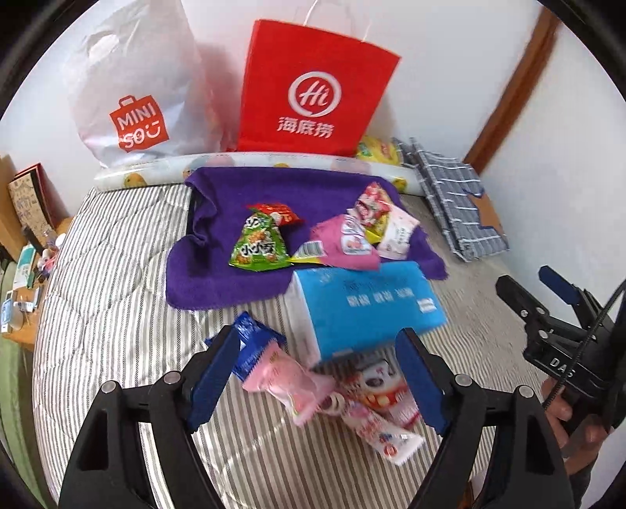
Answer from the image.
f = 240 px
Quick one: depth of the spot at (425, 178)? Answer: about 458 millimetres
Could you check if the spot at (122, 253) is closer to the camera than 100 millimetres? Return a boolean. Answer: false
In this picture, how far from the camera is the spot at (162, 343)? Answer: about 196 millimetres
Of the spot at (113, 265) and the spot at (425, 145), which has the smaller depth? Answer: the spot at (113, 265)
Please compute the straight-line distance between the spot at (425, 178) and the spot at (477, 119). Answer: about 354 millimetres
Report the depth value at the spot at (477, 119). Answer: about 501 millimetres
I'd like to know the distance between the spot at (162, 343) and the spot at (317, 275). Answer: about 171 millimetres
Range to the spot at (317, 275)? Answer: about 223 millimetres
